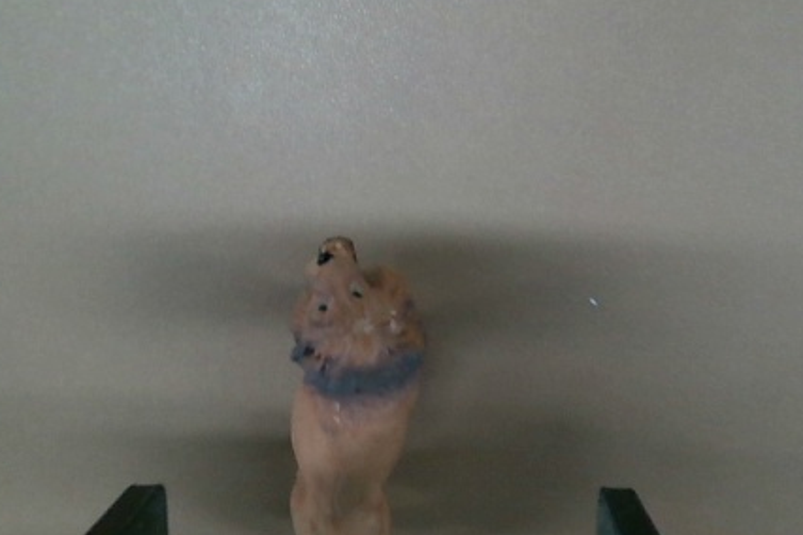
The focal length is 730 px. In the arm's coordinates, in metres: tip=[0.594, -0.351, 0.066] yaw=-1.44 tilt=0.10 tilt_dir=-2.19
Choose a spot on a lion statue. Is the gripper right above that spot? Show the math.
Lion statue: pixel (357, 419)
Where the gripper would land: (383, 452)
Gap right in the image ≈ -0.006 m
Gap up in the image ≈ 0.012 m
Image right, in the arm's axes = (cos(yaw), sin(yaw)) = (cos(-1.44), sin(-1.44)) = (0.130, -0.991)
Image up, in the arm's axes = (-sin(yaw), cos(yaw)) = (0.991, 0.130)
Move = gap right · image right + gap up · image up = -0.006 · (0.130, -0.991) + 0.012 · (0.991, 0.130) = (0.011, 0.008) m
Target = tip + move = (0.594, -0.351) + (0.011, 0.008) = (0.605, -0.343) m
Length of the move = √(0.011² + 0.008²) = 0.014 m
Lined up (within 0.02 m)? 0.014 < 0.02, so yes
